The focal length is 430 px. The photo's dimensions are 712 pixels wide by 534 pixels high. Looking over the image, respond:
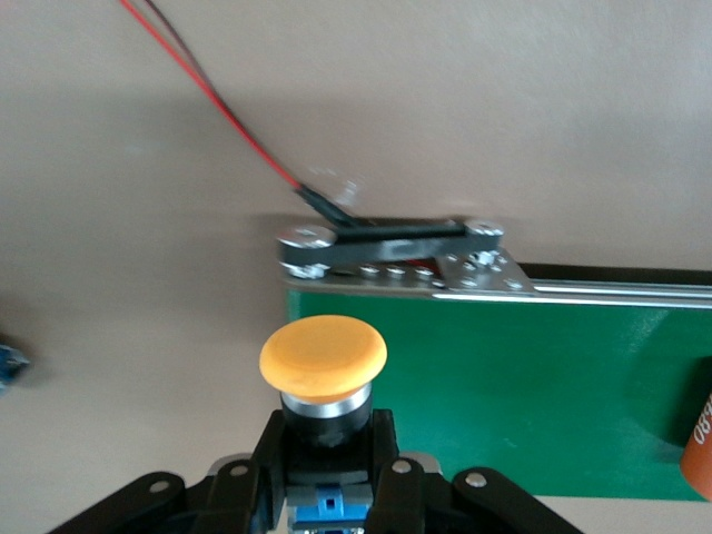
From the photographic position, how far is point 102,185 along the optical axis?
0.269 meters

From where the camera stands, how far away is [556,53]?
236mm

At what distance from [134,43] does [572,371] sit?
0.305 metres

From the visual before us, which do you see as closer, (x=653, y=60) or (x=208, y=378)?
(x=653, y=60)

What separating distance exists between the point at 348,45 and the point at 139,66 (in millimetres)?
118

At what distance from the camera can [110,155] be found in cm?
26.0

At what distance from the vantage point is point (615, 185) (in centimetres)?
26.8

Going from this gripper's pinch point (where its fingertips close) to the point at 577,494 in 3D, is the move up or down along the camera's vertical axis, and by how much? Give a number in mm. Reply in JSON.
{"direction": "down", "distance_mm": 87}

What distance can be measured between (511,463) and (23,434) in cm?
38.9

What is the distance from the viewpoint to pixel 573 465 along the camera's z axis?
0.904 ft

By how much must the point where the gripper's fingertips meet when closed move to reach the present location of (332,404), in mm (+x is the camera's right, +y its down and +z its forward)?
(2, -23, -37)

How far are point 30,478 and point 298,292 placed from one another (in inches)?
13.86

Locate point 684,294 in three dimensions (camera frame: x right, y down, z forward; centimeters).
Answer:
(18.2, 1.3, 23.9)

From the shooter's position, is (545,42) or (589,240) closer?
(545,42)

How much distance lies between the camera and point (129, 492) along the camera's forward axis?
0.106 m

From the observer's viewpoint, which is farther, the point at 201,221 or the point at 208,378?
the point at 208,378

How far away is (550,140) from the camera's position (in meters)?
0.256

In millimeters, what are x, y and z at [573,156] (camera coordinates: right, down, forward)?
(130, -70, 260)

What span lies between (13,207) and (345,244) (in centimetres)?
22.3

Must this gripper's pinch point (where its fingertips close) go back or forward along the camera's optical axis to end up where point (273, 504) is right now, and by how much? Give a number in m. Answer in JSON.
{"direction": "back", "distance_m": 0.038}

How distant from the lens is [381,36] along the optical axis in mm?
233

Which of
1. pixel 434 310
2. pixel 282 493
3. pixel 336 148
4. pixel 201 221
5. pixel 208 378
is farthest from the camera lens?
pixel 208 378

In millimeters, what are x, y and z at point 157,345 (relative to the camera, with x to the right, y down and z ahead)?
(-151, 55, 321)

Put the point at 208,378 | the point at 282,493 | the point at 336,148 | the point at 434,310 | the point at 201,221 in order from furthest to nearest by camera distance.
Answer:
1. the point at 208,378
2. the point at 201,221
3. the point at 336,148
4. the point at 434,310
5. the point at 282,493

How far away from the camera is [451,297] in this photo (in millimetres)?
226

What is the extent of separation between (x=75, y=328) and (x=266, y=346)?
255 mm

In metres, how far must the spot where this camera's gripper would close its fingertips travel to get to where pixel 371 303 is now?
0.079
